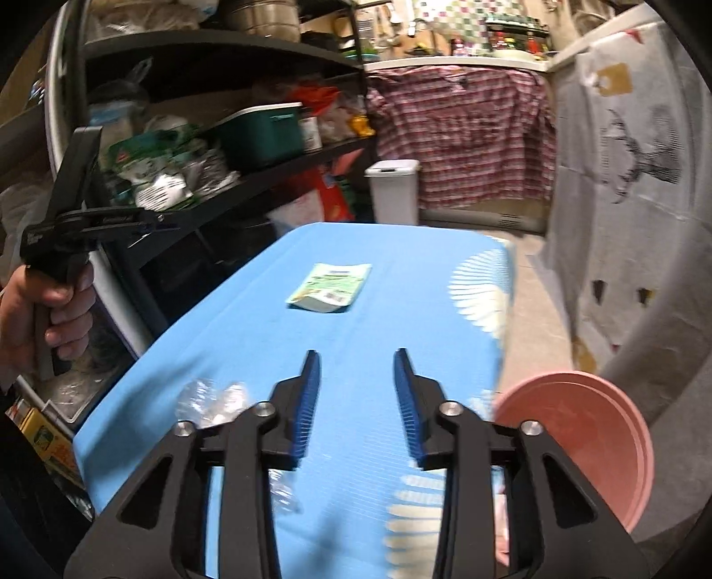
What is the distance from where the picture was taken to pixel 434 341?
29.8 cm

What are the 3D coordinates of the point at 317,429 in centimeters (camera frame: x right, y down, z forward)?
(-3.6, 12.7, 23.0)

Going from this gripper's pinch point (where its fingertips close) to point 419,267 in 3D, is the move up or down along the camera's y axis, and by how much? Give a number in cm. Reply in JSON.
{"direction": "up", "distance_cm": 7.6}

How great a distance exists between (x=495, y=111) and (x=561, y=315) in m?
0.842

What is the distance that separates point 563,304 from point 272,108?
1.033m

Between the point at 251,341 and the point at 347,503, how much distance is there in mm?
239

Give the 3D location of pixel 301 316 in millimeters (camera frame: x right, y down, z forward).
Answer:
(-74, 33, 368)

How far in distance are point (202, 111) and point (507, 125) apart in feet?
3.888

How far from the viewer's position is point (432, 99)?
0.916 m

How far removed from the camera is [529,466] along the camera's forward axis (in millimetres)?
47

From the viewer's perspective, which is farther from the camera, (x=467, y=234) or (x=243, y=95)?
(x=243, y=95)

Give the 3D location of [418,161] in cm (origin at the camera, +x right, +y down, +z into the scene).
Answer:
(27.8, -58.0, 109.3)

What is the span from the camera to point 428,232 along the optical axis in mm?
528

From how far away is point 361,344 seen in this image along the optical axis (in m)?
0.313

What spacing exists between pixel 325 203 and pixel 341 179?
0.191m

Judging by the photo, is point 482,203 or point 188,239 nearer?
point 188,239

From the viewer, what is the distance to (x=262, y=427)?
0.066m

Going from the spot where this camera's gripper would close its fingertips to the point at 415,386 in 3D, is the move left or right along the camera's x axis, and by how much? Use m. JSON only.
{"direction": "right", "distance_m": 0.018}

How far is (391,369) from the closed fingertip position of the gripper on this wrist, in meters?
0.158

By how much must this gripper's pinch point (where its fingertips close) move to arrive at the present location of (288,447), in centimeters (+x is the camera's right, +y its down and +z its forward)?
(-1.9, 0.4, -6.7)

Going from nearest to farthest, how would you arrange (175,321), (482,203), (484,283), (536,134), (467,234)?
(484,283), (175,321), (467,234), (536,134), (482,203)

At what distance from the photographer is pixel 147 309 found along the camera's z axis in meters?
0.353

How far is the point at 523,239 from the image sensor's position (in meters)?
1.099

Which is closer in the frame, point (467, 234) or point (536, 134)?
point (467, 234)

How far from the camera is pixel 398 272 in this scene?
42.6cm

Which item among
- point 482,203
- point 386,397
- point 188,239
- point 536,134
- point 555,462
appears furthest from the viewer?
point 482,203

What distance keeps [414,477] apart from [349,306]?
0.241 meters
